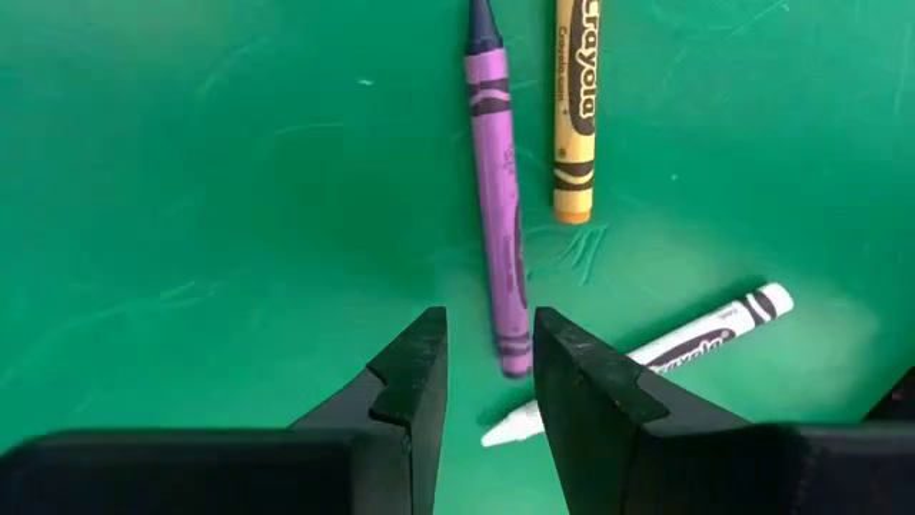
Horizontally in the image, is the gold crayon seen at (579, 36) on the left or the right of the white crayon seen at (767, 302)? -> Left.
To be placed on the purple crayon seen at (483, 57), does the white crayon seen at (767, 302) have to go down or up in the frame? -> Up.
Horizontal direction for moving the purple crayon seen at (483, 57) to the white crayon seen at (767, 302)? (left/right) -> Right.
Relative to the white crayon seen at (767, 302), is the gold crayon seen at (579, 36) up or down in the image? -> Up.
